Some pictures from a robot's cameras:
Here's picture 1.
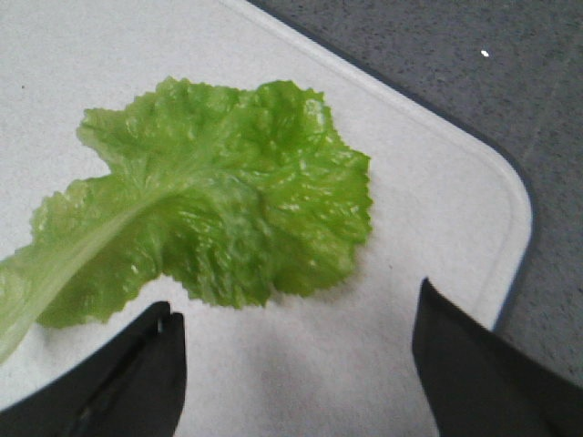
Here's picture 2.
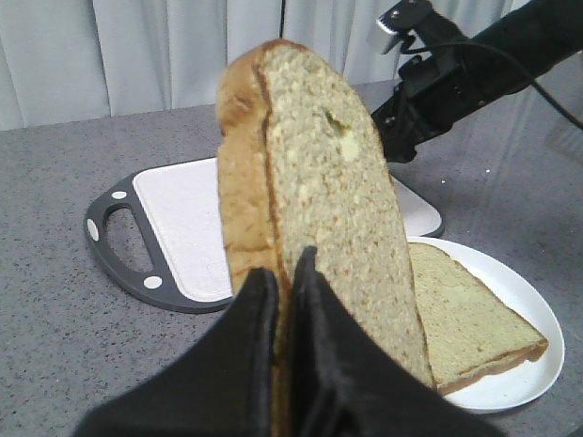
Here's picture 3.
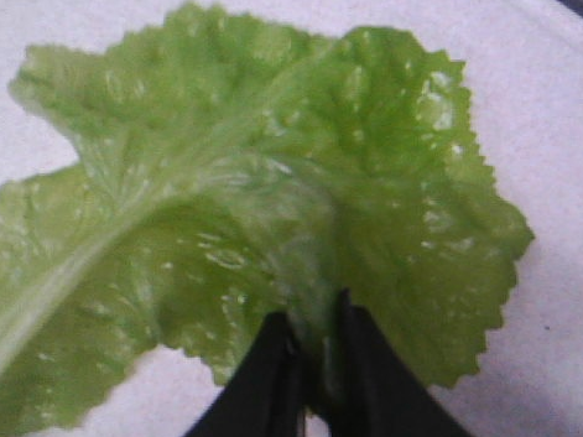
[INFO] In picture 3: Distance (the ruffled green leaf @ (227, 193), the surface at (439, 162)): 5.8 cm
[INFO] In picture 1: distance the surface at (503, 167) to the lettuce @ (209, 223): 15.2 cm
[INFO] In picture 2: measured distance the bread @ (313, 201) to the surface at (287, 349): 4.6 cm
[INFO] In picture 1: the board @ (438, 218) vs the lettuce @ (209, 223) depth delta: 3.3 cm
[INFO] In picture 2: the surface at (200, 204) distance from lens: 50.8 cm
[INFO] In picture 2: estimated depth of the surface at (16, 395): 32.1 cm
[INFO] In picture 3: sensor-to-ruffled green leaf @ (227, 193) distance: 13.3 cm
